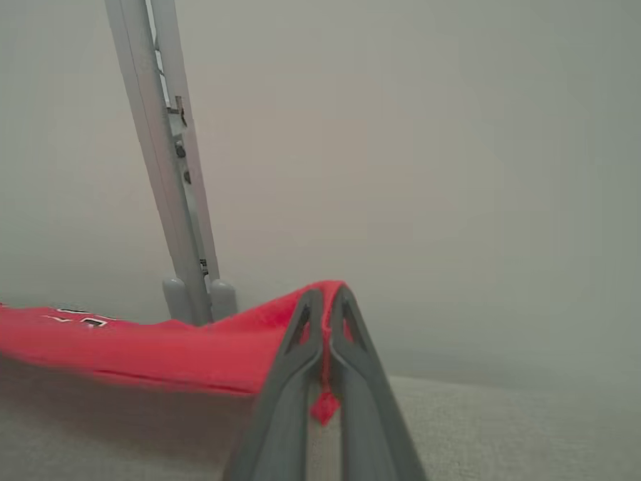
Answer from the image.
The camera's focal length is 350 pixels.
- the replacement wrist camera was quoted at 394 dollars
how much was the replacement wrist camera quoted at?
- 394 dollars
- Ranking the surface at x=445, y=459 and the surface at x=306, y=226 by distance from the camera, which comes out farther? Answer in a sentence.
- Of the surface at x=445, y=459 and the surface at x=306, y=226, the one sitting further away is the surface at x=306, y=226.
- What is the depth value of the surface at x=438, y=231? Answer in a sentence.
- The z-distance from the camera to the surface at x=438, y=231 is 42.5 centimeters.
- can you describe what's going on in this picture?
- a gray two-fingered gripper is pinching a piece of red cloth that stretches off to the left, with some dark and white markings on it. behind it is a plain pale wall, with a gray metal post-like frame leaning at an angle on the left. the surface below is a plain grayish color.
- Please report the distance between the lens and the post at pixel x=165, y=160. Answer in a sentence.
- The camera is separated from the post at pixel x=165, y=160 by 45.4 centimeters.
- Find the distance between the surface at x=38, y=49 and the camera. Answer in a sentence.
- Measured from the camera, the surface at x=38, y=49 is 39.8 centimeters away.
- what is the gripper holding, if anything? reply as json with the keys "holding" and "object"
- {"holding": true, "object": "red cloth"}
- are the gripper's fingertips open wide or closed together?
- closed together
